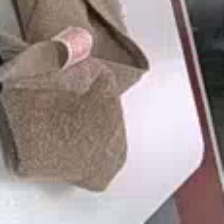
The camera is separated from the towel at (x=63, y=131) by 1.0 ft.
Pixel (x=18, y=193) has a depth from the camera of 1.0 ft.
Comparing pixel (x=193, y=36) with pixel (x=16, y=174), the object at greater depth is pixel (x=193, y=36).
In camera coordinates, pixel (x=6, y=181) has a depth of 0.9 ft.
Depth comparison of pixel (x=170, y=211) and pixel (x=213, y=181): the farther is pixel (x=213, y=181).
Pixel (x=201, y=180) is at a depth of 9.3 ft.
